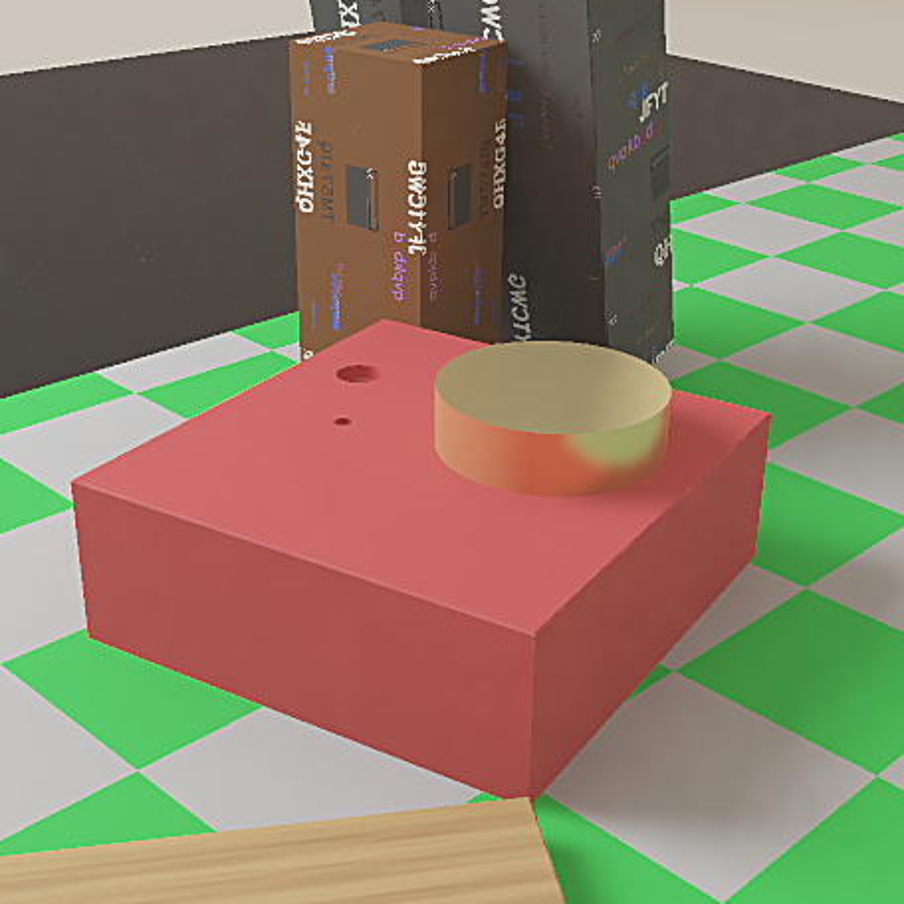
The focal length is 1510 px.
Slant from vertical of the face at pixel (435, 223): 0°
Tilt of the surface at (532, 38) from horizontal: 78°
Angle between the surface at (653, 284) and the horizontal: 90°
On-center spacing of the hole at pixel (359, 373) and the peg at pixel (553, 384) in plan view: 6 cm
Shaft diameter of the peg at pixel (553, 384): 5 cm
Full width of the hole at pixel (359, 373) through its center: 1 cm
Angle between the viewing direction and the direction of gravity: 64°
